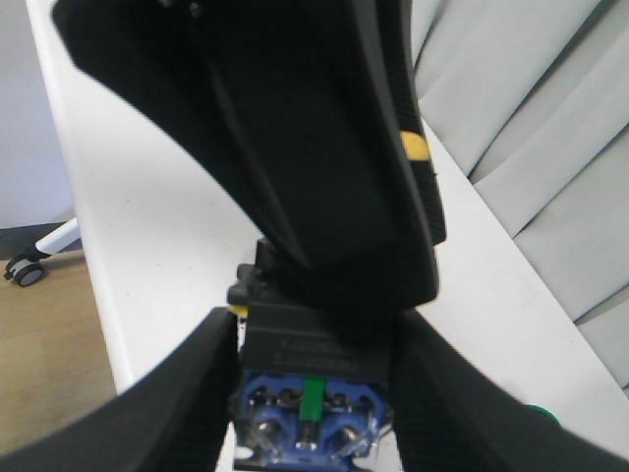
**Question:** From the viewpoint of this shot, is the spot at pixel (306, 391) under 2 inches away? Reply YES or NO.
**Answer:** NO.

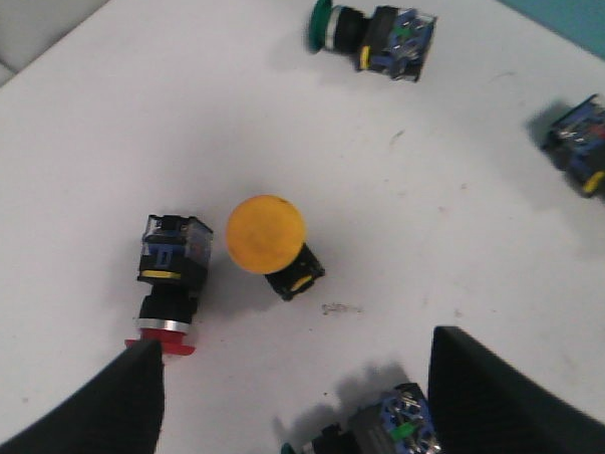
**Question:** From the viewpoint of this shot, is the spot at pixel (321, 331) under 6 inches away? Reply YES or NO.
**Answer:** NO.

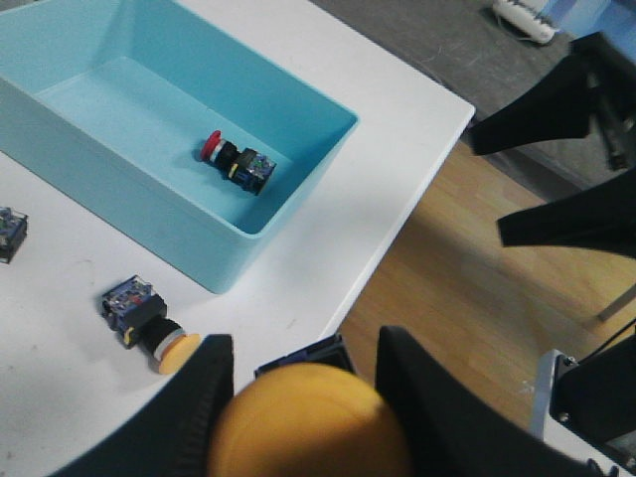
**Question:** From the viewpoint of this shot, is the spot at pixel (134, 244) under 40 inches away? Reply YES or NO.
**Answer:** YES.

